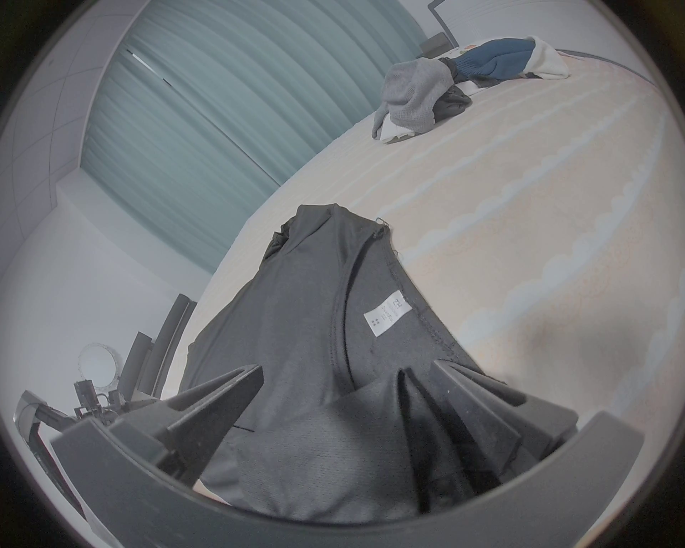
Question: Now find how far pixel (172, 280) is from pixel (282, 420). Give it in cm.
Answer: 266.2

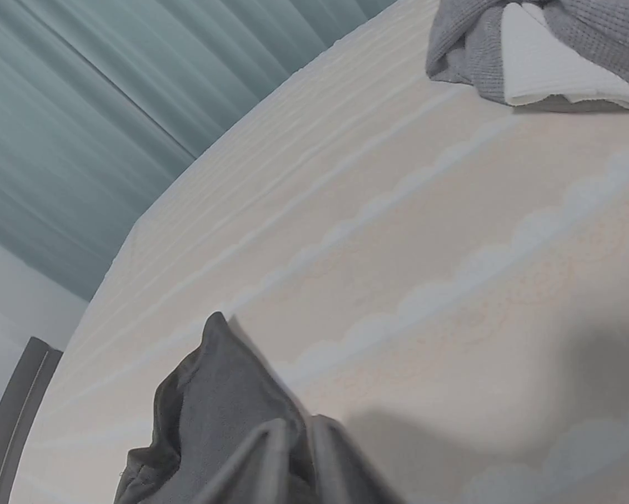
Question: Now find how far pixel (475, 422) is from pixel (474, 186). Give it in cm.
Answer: 11.5

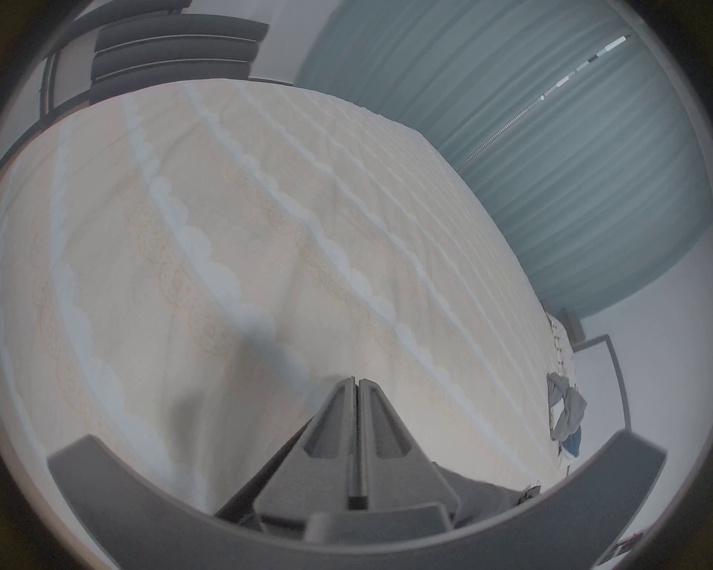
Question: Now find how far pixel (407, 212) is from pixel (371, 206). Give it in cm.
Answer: 7.6

